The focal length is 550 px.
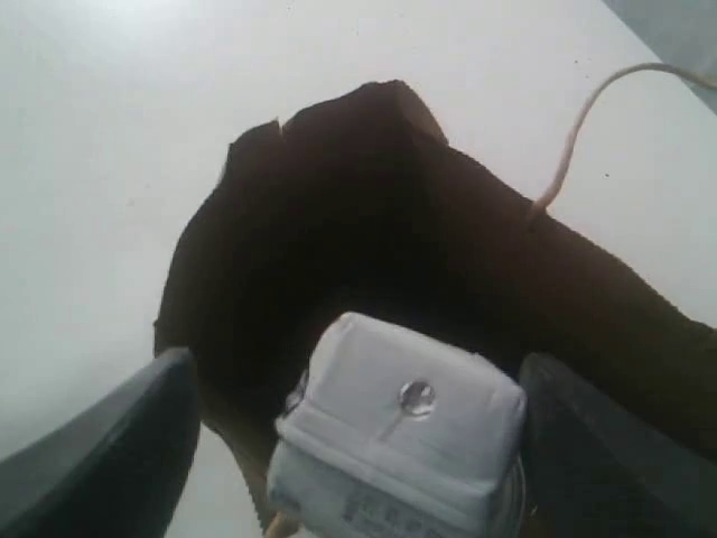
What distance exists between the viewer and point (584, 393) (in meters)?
0.098

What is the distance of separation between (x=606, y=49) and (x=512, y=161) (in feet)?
0.555

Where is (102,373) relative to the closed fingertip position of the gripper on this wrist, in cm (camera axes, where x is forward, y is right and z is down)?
(31.3, -19.8, 6.9)

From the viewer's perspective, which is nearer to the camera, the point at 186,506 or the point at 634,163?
the point at 186,506

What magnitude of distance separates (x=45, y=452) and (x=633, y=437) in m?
0.085

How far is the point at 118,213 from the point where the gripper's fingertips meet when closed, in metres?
0.427

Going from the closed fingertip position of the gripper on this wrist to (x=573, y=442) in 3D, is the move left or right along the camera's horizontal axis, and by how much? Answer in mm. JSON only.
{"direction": "right", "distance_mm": 37}

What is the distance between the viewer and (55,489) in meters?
0.068

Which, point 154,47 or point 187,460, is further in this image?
point 154,47

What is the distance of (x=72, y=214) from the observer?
48.8cm

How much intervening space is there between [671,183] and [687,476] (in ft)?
1.618

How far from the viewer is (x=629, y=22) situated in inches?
22.68

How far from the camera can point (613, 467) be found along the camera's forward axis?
82 mm

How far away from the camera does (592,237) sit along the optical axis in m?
0.477

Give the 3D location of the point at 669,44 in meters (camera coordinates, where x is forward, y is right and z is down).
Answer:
(0.654, 0.366, -0.235)

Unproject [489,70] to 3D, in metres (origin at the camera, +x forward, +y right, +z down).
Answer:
(0.550, 0.131, -0.173)

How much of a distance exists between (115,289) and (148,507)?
1.311 ft

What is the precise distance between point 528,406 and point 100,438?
3.08 inches

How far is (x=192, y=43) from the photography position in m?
0.565

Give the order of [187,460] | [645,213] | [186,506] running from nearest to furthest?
[187,460], [186,506], [645,213]

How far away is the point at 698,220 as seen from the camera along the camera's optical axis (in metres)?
0.483

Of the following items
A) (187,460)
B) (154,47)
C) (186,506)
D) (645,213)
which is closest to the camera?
(187,460)

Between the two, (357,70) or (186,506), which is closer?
(186,506)

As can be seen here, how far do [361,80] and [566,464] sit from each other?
1.614 ft

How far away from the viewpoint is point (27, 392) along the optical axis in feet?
1.401

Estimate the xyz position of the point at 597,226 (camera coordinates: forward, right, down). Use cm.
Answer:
(48.1, 20.8, -1.5)

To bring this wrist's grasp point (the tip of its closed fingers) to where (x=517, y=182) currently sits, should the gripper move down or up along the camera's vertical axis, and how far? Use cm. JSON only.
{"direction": "up", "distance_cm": 8.8}
